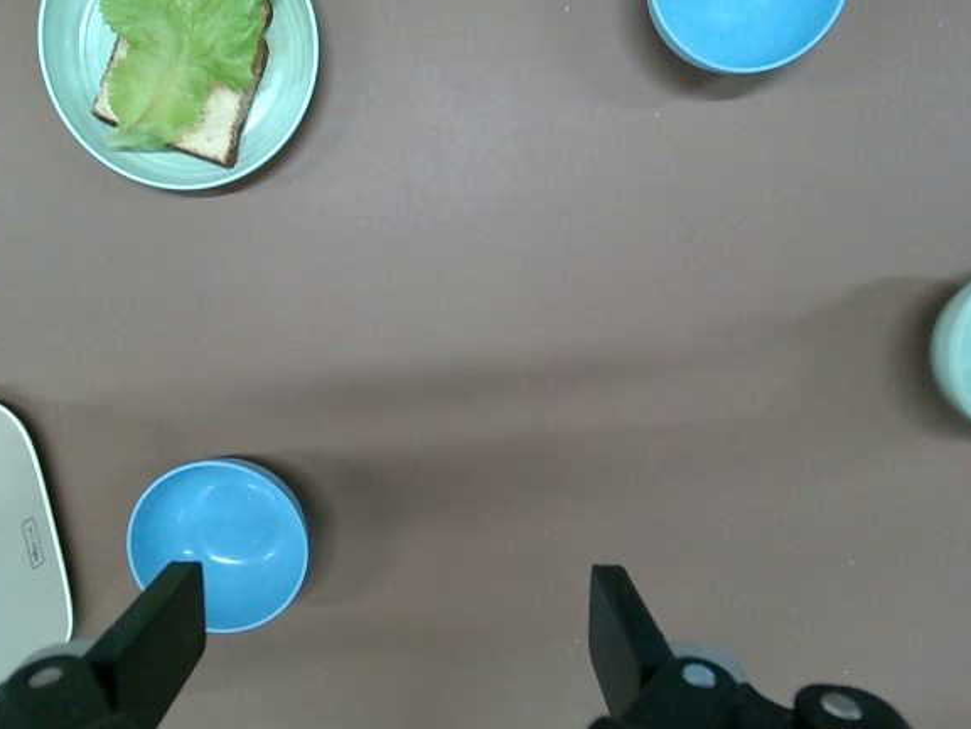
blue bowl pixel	(226, 535)
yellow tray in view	No
